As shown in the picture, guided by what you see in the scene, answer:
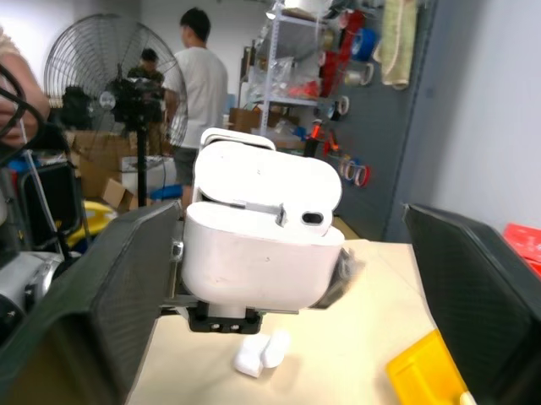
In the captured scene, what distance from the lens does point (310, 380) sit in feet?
1.106

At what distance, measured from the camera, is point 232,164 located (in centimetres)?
11.8

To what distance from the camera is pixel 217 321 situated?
0.621 ft

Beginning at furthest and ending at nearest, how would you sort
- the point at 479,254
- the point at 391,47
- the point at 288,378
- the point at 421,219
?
1. the point at 391,47
2. the point at 288,378
3. the point at 421,219
4. the point at 479,254

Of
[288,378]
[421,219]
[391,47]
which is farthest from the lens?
[391,47]

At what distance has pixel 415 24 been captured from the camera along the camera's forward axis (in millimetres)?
918

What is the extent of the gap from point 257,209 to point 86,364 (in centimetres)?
6.6

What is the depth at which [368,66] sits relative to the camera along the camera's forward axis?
113.0cm

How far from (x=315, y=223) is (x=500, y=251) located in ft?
0.176

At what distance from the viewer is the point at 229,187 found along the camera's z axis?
113 millimetres

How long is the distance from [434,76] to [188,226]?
3.371 feet

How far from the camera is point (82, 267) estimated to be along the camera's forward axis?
0.061 m

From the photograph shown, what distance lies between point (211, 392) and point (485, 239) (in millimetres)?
313

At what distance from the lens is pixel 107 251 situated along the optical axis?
6.5cm

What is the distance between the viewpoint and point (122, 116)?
1.013 meters

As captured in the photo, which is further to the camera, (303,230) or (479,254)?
(303,230)

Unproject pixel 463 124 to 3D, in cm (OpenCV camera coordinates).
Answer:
(60.2, -23.4, 101.5)

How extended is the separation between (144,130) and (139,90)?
122mm

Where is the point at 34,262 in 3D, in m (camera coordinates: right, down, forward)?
(-0.208, 0.056, 0.291)

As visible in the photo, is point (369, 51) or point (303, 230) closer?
point (303, 230)

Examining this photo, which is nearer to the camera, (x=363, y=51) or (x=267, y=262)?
(x=267, y=262)

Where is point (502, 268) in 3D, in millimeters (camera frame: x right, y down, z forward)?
(44, 13, 62)

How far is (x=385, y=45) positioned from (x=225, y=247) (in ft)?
3.348
